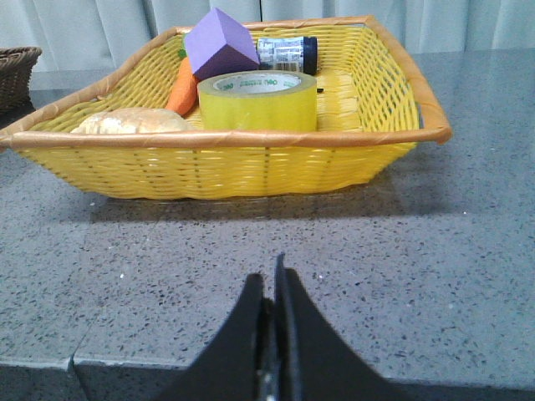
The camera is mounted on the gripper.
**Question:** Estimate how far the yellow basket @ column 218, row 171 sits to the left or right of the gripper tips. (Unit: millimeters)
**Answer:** Left 36mm

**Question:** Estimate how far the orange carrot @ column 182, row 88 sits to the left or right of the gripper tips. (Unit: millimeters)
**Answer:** Left 100mm

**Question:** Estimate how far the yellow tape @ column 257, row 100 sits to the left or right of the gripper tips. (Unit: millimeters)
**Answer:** Left 11mm

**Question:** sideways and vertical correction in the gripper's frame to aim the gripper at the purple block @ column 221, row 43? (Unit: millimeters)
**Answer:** Left 54mm and up 63mm

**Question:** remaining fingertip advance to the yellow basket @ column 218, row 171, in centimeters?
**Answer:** 17.1cm

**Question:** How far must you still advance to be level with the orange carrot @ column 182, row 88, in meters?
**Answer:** 0.383m

